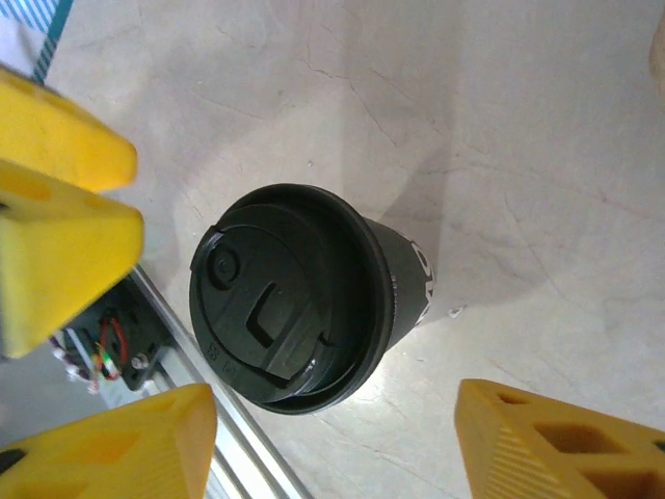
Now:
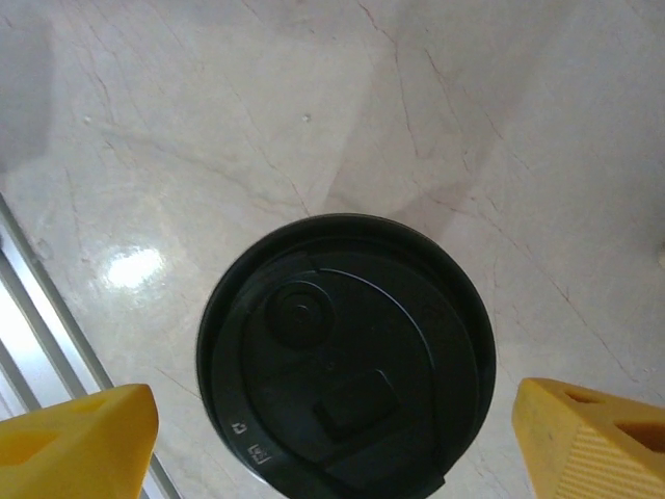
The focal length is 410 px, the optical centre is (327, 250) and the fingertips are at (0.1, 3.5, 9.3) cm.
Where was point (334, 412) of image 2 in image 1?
[265, 325]
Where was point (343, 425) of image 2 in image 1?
[274, 336]
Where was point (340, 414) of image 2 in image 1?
[270, 326]
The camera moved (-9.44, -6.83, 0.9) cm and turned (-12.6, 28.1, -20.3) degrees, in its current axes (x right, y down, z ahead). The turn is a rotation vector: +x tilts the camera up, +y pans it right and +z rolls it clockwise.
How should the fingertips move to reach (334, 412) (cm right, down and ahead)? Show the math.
Match in image 1: (265, 325)
Lens distortion: small
Corrected for the turn = (265, 325) rotated by (12.6, -28.1, 20.3) degrees = (15, 167)
Shift in x = 15 - 334 = -319 px
Pixels from centre = 15 - 327 = -312 px
Depth = (focal length * move right - pixels from centre * move ahead) / shift = (410 * (-9.44) - (-312) * 0.9) / (-319) = (-3870.4 - (-280.8)) / (-319) = -3589.6 / (-319) = 11.3 cm
Right of the camera = (x - centre x) * depth / focal length = (334 - 327) * 11.3 / 410 = 0.2 cm
Down from the camera = (y - centre y) * depth / focal length = (412 - 250) * 11.3 / 410 = 4.5 cm
Offset = (right, down, depth) - fingertips = (0.2, 4.5, 11.3) - (0.1, 3.5, 9.3) = (0.1, 1.0, 2.0) cm
Would closing now pinch that exact spot? maybe
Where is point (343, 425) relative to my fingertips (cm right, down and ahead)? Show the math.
Match in image 1: (274, 336)
Lens distortion: small
Corrected for the turn = (274, 336) rotated by (12.6, -28.1, 20.3) degrees = (25, 184)
Shift in x = 25 - 343 = -318 px
Pixels from centre = 25 - 327 = -302 px
Depth = (focal length * move right - pixels from centre * move ahead) / shift = (410 * (-9.44) - (-302) * 0.9) / (-318) = (-3870.4 - (-271.8)) / (-318) = -3598.6 / (-318) = 11.3 cm
Right of the camera = (x - centre x) * depth / focal length = (343 - 327) * 11.3 / 410 = 0.4 cm
Down from the camera = (y - centre y) * depth / focal length = (425 - 250) * 11.3 / 410 = 4.8 cm
Offset = (right, down, depth) - fingertips = (0.4, 4.8, 11.3) - (0.1, 3.5, 9.3) = (0.3, 1.3, 2.0) cm
Would closing now pinch that exact spot? no
